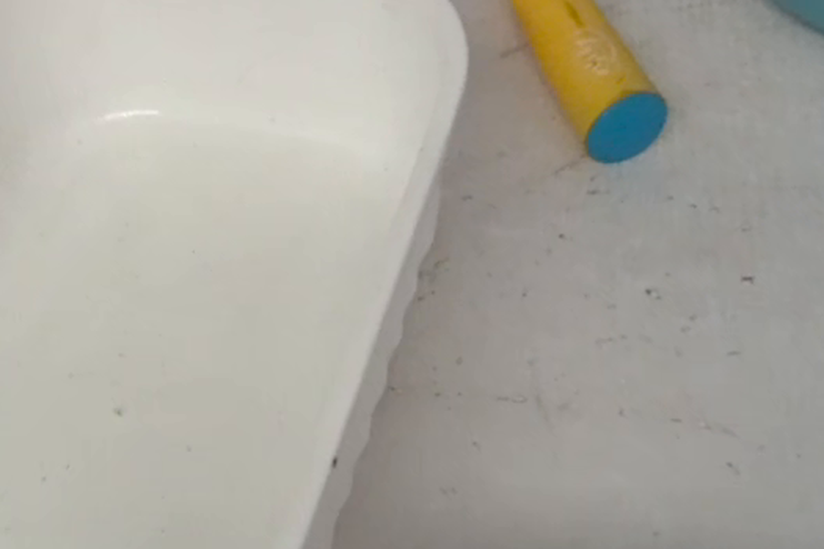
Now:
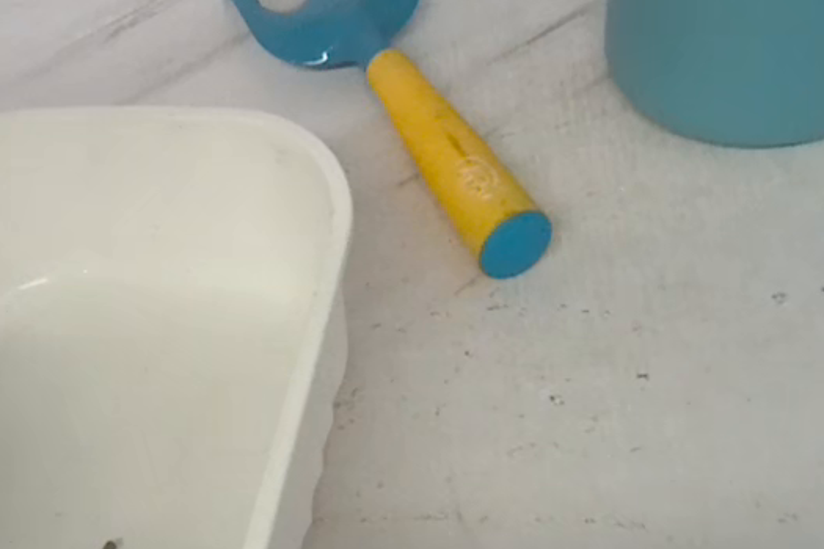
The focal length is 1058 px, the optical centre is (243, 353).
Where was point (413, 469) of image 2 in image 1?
[495, 349]
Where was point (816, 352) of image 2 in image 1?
out of view
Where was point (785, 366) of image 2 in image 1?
out of view
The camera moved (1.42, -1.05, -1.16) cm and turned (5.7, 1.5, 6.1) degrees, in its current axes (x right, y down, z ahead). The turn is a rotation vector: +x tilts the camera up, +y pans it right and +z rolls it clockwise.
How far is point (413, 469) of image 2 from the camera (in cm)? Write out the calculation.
Match in image 1: (495, 349)
Lens distortion: small
With the camera's turn undone = (495, 349) rotated by (-5.7, -1.5, -6.1) degrees = (470, 429)
Shift in x = 470 - 413 = 57 px
Pixels from centre = 470 - 243 = 227 px
Depth = (focal length * move right - pixels from centre * move ahead) / shift = (1058 * 1.42 - 227 * (-1.16)) / 57 = (1502.36 - (-263.32)) / 57 = 1765.68 / 57 = 31.0 cm
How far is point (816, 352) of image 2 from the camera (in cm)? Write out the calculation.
Match in image 1: out of view, so can't triangulate
Depth by eye ~ 30.2 cm
